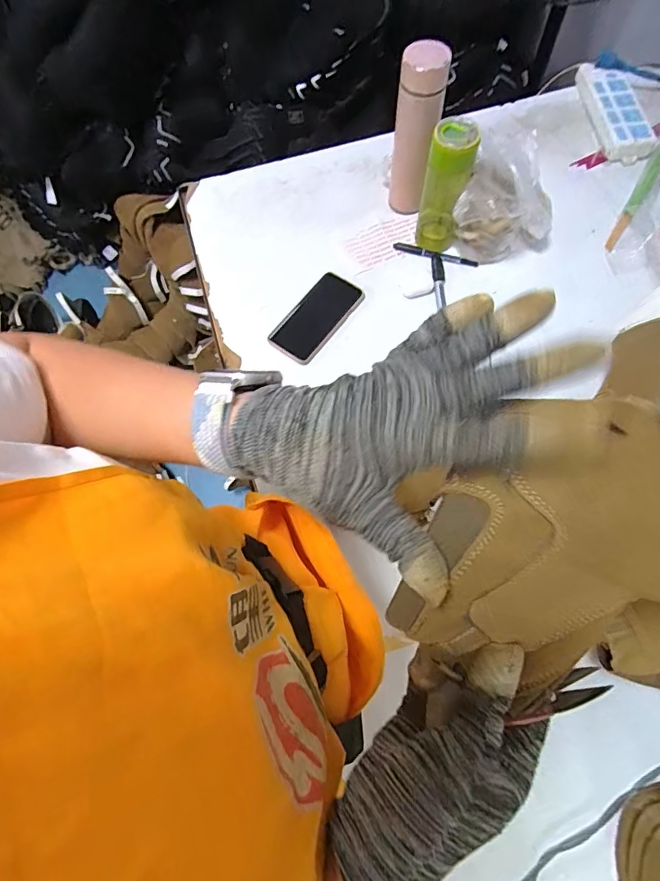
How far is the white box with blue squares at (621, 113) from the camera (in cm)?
85.4
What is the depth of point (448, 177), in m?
0.664
